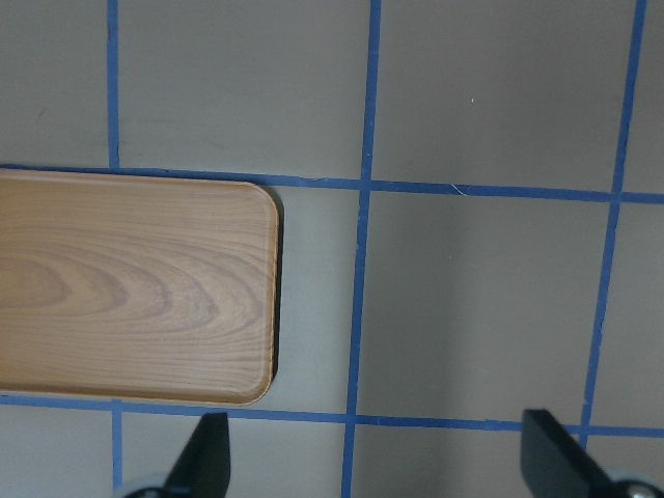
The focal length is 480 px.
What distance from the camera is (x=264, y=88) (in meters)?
0.459

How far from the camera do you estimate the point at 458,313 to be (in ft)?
1.596

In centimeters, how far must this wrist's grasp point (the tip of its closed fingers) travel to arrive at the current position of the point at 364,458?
38.5

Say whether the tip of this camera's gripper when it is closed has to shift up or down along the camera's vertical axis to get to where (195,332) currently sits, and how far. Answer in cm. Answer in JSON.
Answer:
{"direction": "down", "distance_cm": 2.6}

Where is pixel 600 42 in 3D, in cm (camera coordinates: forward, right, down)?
(45.0, 24.9, -19.6)

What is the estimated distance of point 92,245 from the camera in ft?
1.573

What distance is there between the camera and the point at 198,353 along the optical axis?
1.616 ft

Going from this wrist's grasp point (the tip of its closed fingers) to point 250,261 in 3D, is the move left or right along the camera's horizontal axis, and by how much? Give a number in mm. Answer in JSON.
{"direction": "left", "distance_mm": 96}

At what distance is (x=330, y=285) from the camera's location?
484 millimetres

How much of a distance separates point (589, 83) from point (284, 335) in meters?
0.384

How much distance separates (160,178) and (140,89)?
0.282 ft

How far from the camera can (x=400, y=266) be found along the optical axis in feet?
1.577

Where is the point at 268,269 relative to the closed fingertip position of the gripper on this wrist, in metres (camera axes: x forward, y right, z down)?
(0.320, -0.079, -0.039)

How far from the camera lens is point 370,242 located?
47.8 cm

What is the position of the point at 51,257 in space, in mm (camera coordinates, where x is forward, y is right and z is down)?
(481, -284, 7)

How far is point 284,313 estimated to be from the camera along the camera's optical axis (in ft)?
1.602

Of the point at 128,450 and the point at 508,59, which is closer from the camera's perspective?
the point at 508,59

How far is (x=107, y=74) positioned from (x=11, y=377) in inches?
12.80

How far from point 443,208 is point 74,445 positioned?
1.506ft

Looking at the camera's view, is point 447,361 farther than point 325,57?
Yes

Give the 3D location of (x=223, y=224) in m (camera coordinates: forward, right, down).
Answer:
(0.475, -0.110, -0.026)

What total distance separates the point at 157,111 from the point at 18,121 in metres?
0.137

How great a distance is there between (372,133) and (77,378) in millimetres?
392

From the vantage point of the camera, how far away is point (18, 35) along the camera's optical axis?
45.5 cm
